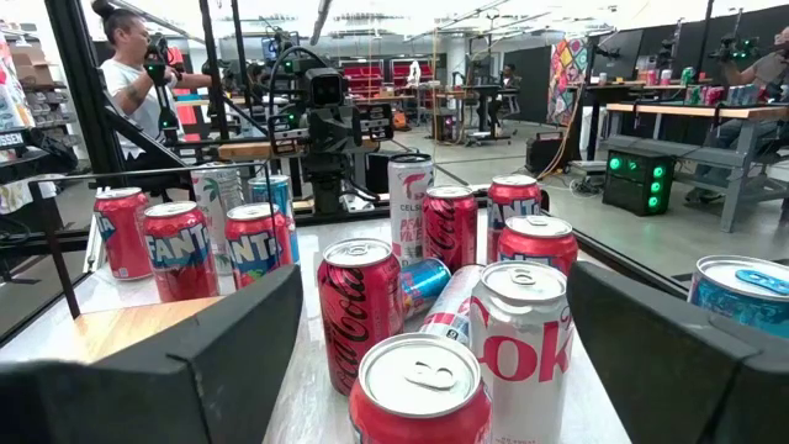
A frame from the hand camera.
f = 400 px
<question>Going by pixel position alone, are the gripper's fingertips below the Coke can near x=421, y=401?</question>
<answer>no</answer>
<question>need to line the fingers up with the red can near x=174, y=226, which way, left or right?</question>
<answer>left</answer>
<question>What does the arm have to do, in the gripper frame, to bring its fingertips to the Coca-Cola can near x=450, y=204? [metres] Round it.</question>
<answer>right by 0.05 metres, down by 0.08 metres, forward by 0.31 metres</answer>
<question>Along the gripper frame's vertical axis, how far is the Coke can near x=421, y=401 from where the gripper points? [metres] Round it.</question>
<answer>down by 0.07 metres</answer>
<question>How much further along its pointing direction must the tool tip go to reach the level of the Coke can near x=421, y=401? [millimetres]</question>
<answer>31 millimetres</answer>
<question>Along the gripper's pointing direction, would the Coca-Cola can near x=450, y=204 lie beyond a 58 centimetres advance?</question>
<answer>no</answer>
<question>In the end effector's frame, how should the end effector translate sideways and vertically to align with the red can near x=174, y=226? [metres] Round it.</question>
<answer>left by 0.25 metres, down by 0.10 metres</answer>
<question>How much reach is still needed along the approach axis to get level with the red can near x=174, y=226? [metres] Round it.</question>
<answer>0.31 metres</answer>
